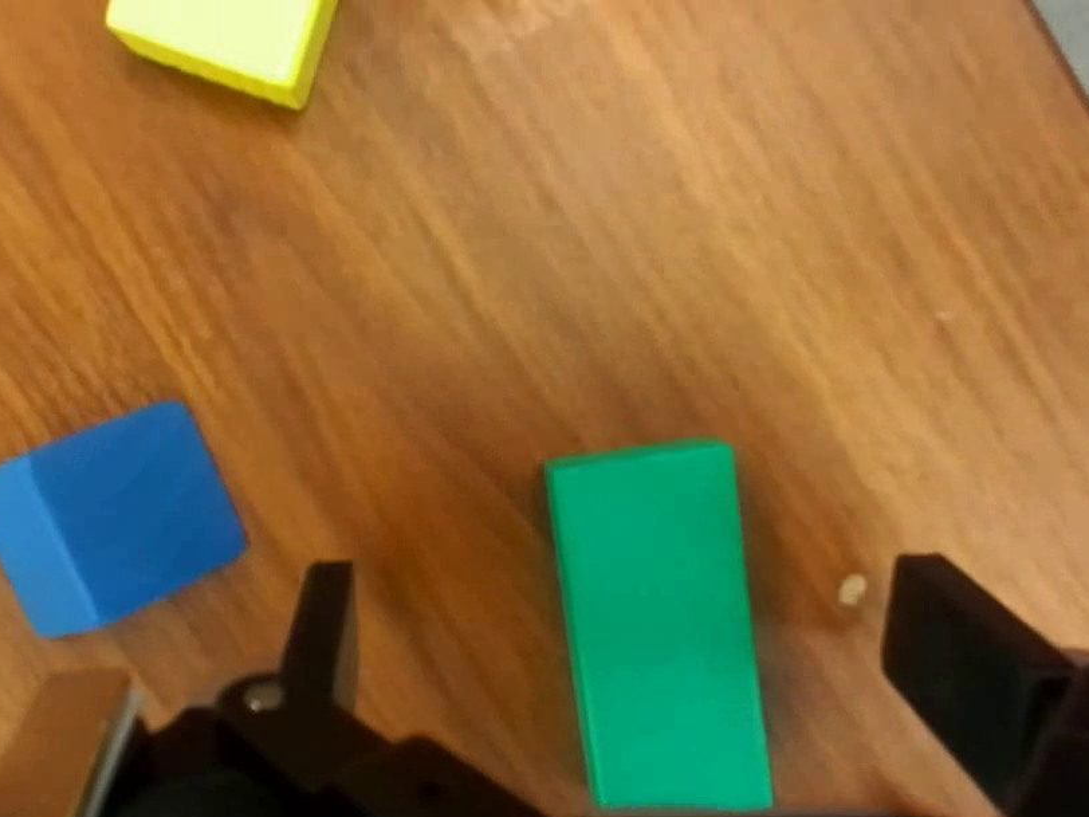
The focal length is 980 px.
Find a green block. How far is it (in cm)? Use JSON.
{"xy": [641, 501], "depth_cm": 15.4}
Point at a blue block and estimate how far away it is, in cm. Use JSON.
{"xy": [105, 511], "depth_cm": 15.7}
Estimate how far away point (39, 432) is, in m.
0.172
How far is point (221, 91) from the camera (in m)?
0.165
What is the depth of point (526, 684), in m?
0.176
